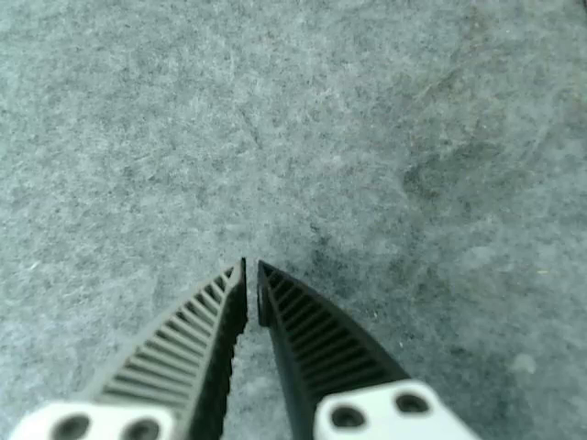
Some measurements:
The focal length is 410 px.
How much is the distance from the surface at 156,60 to the surface at 69,324?
A. 0.125m B. 0.082m
A.
What is the distance between the camera and the surface at 403,334?
A. 0.164m B. 0.698m C. 0.266m D. 0.431m
A.
How far from the camera would you say the surface at 156,60 is?
A. 0.194m B. 0.081m C. 0.125m D. 0.300m
A.
